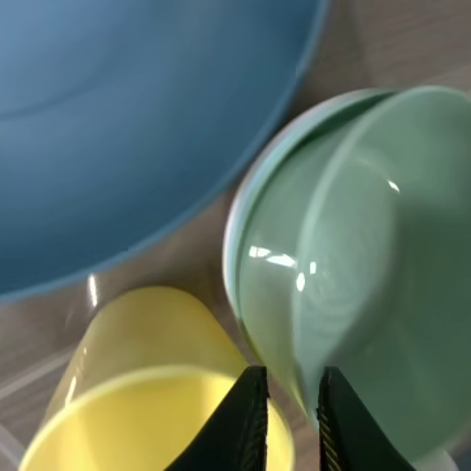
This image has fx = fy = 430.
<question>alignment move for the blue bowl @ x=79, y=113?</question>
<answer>0.085 meters left / 0.043 meters up</answer>
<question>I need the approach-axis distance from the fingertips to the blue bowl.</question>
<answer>~0.099 meters</answer>
